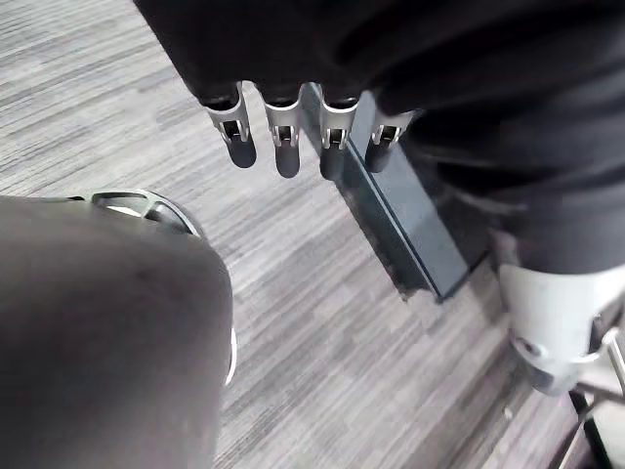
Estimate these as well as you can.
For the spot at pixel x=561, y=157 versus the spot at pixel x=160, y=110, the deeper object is the spot at pixel x=160, y=110.
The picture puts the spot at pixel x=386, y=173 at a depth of 59.7 cm.
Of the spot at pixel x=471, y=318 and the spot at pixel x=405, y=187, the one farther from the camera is the spot at pixel x=471, y=318.
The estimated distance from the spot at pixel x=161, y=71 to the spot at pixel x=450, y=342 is 91.5 cm.
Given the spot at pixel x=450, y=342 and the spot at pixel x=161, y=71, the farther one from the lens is the spot at pixel x=450, y=342.
